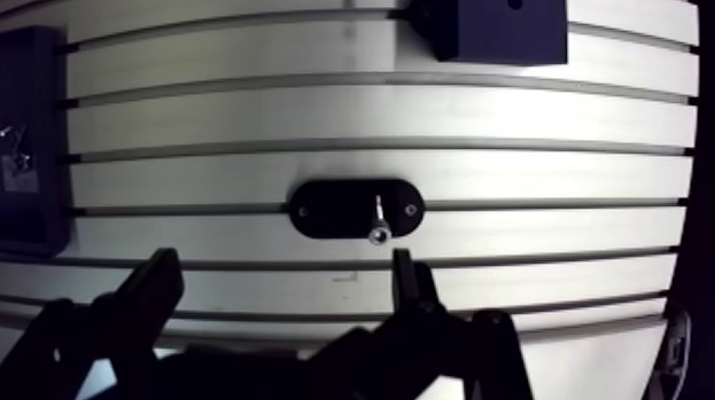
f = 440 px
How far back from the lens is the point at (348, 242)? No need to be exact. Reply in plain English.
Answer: About 36 cm from the camera.
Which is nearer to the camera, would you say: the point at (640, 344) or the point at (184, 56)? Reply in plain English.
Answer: That's the point at (184, 56).
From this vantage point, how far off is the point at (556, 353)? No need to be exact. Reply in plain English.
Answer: Maybe 37 cm.
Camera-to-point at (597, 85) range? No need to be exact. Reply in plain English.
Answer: The camera is 32 cm from the point at (597, 85).
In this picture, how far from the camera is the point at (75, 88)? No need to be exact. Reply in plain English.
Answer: It's roughly 32 cm from the lens.
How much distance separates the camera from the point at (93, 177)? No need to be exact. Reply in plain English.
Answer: It's 34 cm away.
